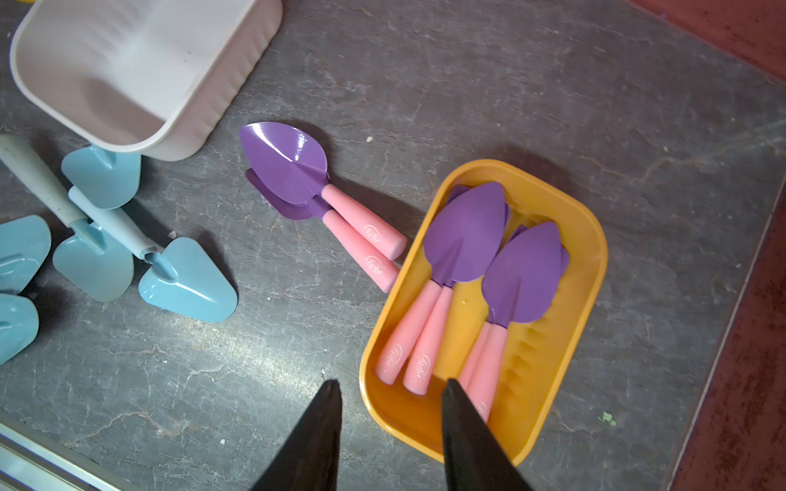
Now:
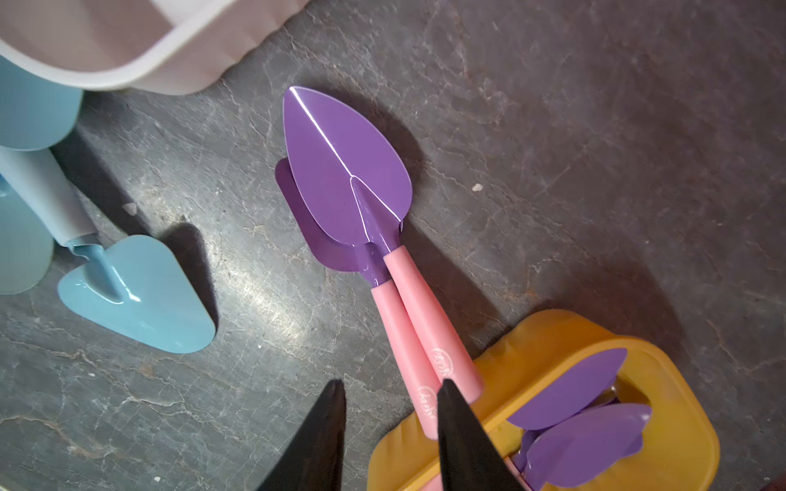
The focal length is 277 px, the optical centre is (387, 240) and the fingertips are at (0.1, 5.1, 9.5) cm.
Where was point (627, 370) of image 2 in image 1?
[525, 205]
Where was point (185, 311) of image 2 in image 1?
[216, 285]
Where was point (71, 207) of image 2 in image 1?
[140, 235]
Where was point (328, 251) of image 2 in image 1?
[292, 211]
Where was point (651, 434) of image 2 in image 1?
[567, 241]
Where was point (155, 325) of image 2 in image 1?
[199, 302]
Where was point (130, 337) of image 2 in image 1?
[185, 316]
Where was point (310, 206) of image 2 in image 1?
[272, 188]
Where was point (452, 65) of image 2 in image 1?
[326, 83]
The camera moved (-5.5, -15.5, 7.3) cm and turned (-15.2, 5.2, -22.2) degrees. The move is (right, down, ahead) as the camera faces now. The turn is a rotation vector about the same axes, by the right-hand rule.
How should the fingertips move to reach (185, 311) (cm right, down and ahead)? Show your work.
Match in image 1: (216, 285)
Lens distortion: small
Without the rotation = (216, 285) rotated by (15.2, -5.2, 22.2) degrees = (185, 134)
Parallax in y = 134 − 311 = -177 px
Pixels from centre = 134 − 240 = -106 px
Depth = (focal length × move down − pixels from centre × move ahead) ÷ parallax = (277 × (-15.5) − (-106) × 7.3) ÷ (-177) = (-4293.5 − (-773.8)) ÷ (-177) = -3519.7 ÷ (-177) = 19.9 cm
Right of the camera ≈ -14.6 cm
Down from the camera ≈ 4.8 cm
Offset = (right, down, depth) − fingertips = (-14.6, 4.8, 19.9) − (0.1, 5.1, 9.5) = (-14.7, -0.3, 10.4) cm
Is that point where the fingertips would close? no
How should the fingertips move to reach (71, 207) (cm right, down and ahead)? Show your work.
Match in image 1: (140, 235)
Lens distortion: small
Without the rotation = (140, 235) rotated by (15.2, -5.2, 22.2) degrees = (104, 37)
Parallax in y = 37 − 207 = -170 px
Pixels from centre = 37 − 240 = -203 px
Depth = (focal length × move down − pixels from centre × move ahead) ÷ parallax = (277 × (-15.5) − (-203) × 7.3) ÷ (-170) = (-4293.5 − (-1481.9)) ÷ (-170) = -2811.6 ÷ (-170) = 16.5 cm
Right of the camera ≈ -18.9 cm
Down from the camera ≈ -1.8 cm
Offset = (right, down, depth) − fingertips = (-18.9, -1.8, 16.5) − (0.1, 5.1, 9.5) = (-19.0, -6.9, 7.0) cm
Is that point where the fingertips would close? no
